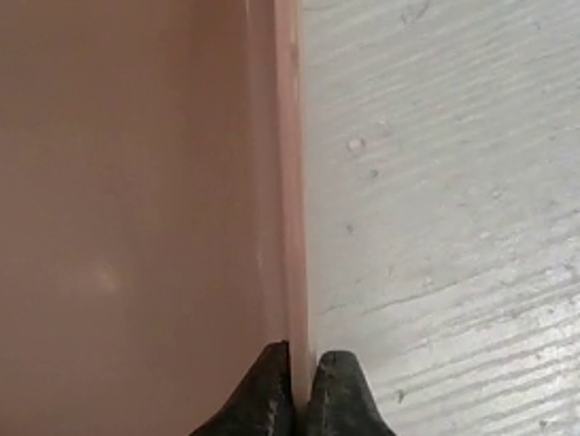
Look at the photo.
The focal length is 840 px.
depth from camera for the surface at x=130, y=203
Reply in plain English. Answer: Depth: 169mm.
How far apart, point to point, are the surface at x=508, y=77 and the surface at x=517, y=1? Reply in plain English. Answer: The distance is about 17mm.
distance from the surface at x=130, y=203 to the surface at x=504, y=228? Reply in plain English. Answer: roughly 85mm
What distance separates the surface at x=347, y=32 from the camera? Reply in plain English. Answer: Roughly 188mm from the viewpoint.
